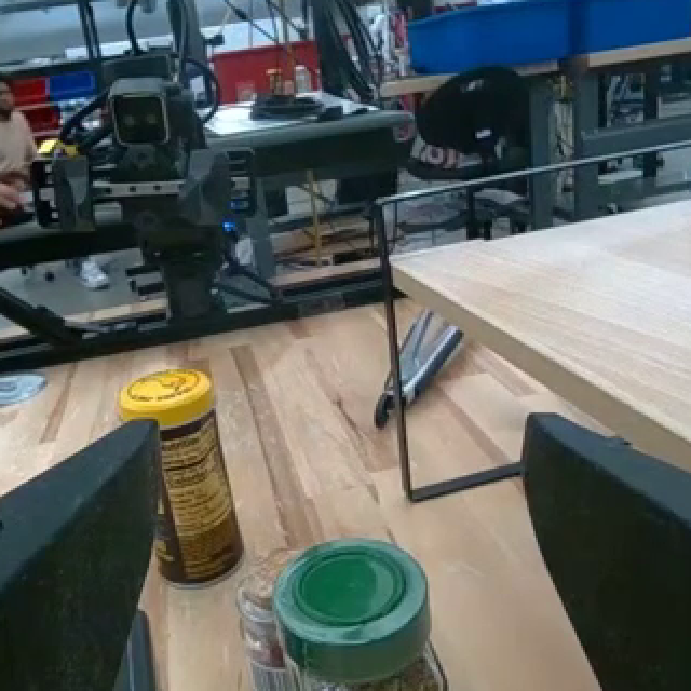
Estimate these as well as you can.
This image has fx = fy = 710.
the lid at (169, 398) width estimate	45 millimeters
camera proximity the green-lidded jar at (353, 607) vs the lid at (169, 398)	The green-lidded jar
